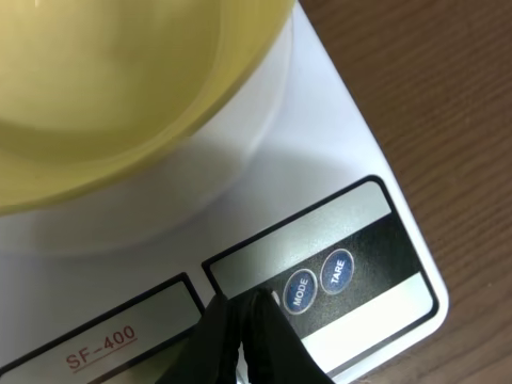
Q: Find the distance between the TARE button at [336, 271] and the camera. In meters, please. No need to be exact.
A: About 0.12 m
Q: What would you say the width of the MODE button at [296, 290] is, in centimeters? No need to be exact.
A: About 1 cm
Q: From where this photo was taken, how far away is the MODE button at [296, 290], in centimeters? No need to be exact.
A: About 12 cm
